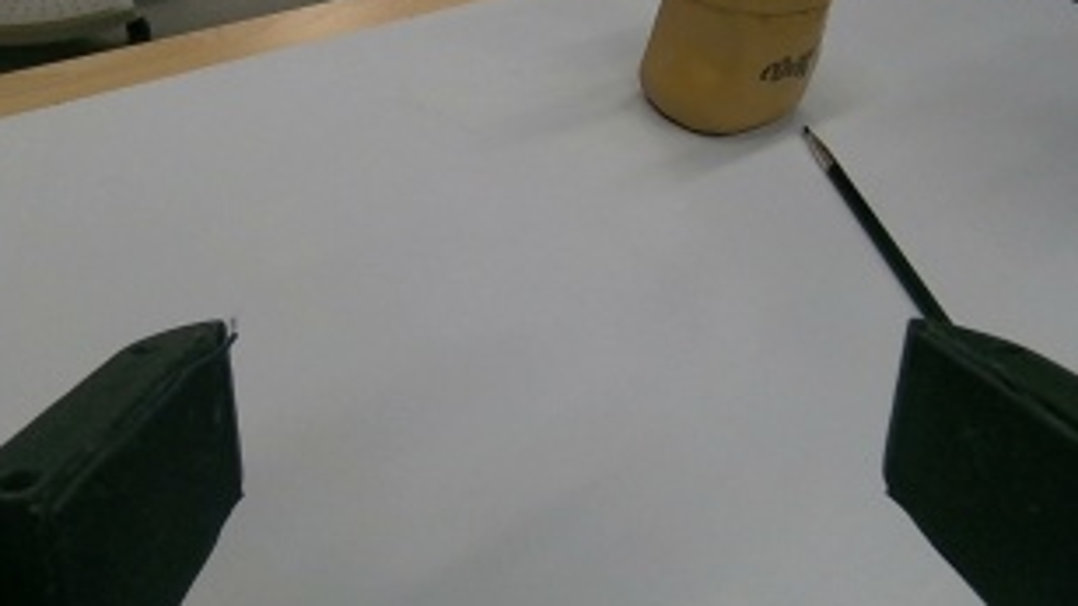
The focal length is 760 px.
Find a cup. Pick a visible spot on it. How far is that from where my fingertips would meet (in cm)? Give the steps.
Where the fingertips would meet: pixel (548, 362), depth ~ 11.4 cm
Cup: pixel (743, 33), depth ~ 33.3 cm
Ahead = object depth - fingertip depth = 33.3 - 11.4 = 21.9 cm
Right of the fingertips ~ 10.4 cm
Down from the fingertips ~ -13.0 cm
Total distance = sqrt(ahead**2 + right**2 + down**2) = sqrt(21.9**2 + 10.4**2 + (-13.0)**2) = 27.5 cm
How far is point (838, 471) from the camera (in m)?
0.23
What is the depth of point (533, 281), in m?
0.29
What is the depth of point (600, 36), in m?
0.45
